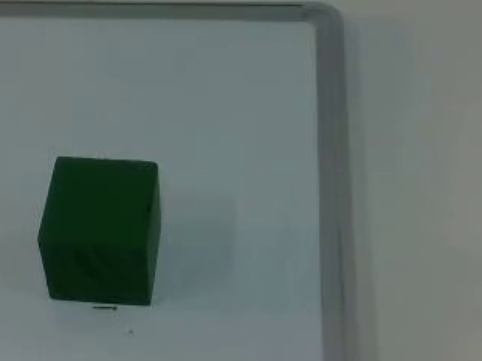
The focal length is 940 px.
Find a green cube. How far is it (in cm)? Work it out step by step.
Location: (99, 226)
Endpoints: (94, 301), (103, 160)
Size in the image = sqrt((103 - 94)^2 + (301 - 160)^2) = 141 px
True size ≈ 6.6 cm
Depth = focal length * true size / size in the image = 940 * 6.6 / 141 = 44.0 cm
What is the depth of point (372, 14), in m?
0.58
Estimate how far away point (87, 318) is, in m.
0.44
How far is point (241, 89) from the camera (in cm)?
53.8
